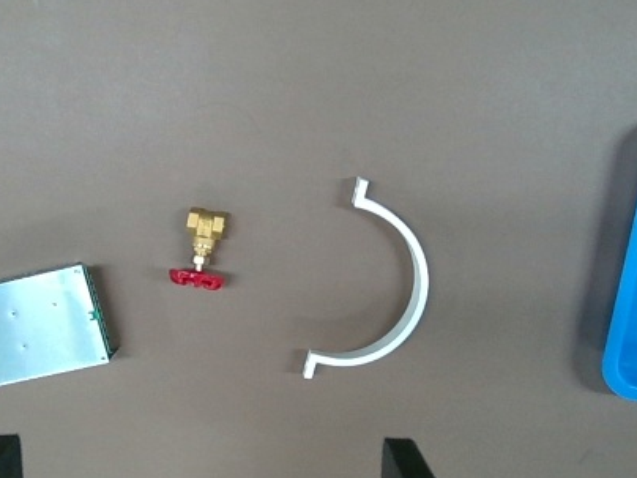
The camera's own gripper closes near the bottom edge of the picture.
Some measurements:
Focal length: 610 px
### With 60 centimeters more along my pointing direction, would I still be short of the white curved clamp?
no

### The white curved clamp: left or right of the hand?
right

